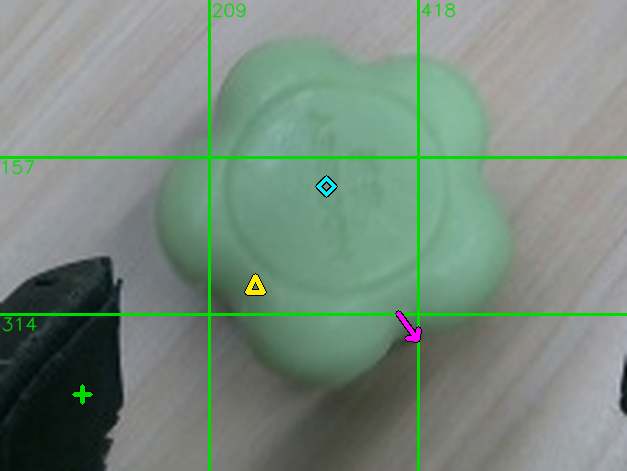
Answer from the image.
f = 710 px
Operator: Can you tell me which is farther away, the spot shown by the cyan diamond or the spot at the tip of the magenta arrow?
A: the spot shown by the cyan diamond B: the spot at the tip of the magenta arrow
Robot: B
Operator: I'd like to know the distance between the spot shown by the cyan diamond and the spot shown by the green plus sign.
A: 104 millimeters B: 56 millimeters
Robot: B
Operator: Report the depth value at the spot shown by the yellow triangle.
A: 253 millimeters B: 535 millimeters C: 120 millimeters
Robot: C
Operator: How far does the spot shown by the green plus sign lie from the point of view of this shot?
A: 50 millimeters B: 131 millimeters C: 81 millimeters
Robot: C
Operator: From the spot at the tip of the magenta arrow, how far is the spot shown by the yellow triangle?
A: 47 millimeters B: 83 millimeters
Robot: A
